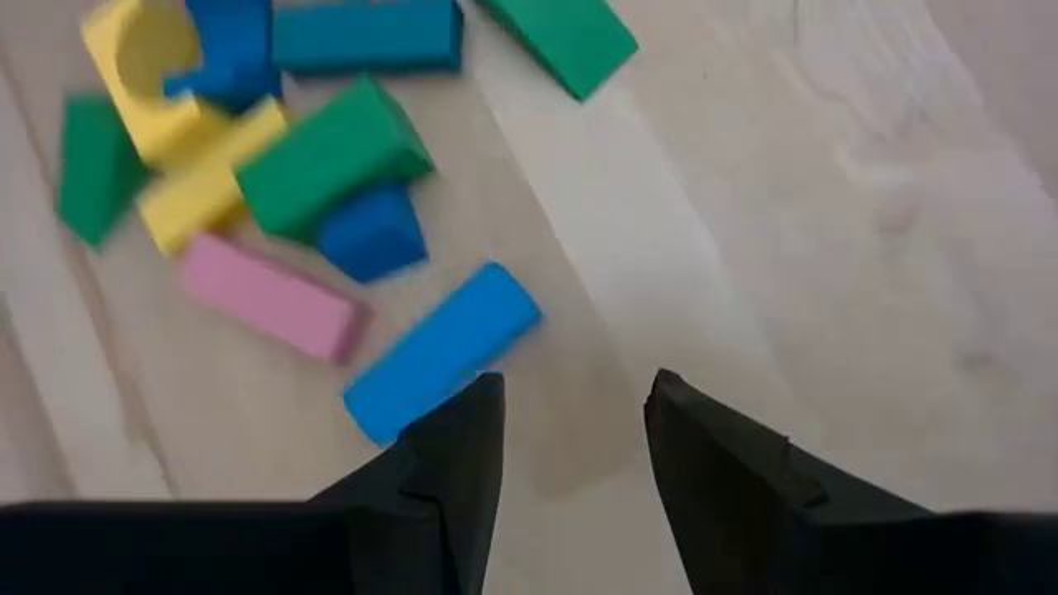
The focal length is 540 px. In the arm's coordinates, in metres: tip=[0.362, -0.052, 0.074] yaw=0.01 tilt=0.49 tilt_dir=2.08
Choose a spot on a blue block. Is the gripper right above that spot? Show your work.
Blue block: pixel (442, 351)
Where the gripper would land: (620, 368)
Error right in the picture ~ -0.059 m
Error up in the picture ~ 0.006 m
Picture right, in the arm's axes = (cos(yaw), sin(yaw)) = (cos(0.01), sin(0.01)) = (1.000, 0.010)
Picture up, in the arm's axes = (-sin(yaw), cos(yaw)) = (-0.010, 1.000)
Move = error right * picture right + error up * picture up = -0.059 * (1.000, 0.010) + 0.006 * (-0.010, 1.000) = (-0.059, 0.005) m
New position = tip + move = (0.362, -0.052) + (-0.059, 0.005) = (0.303, -0.047) m
Length of the move = sqrt((-0.059)**2 + 0.005**2) = 0.059 m
Lined up (within 0.02 m)? 0.059 >= 0.02, so no
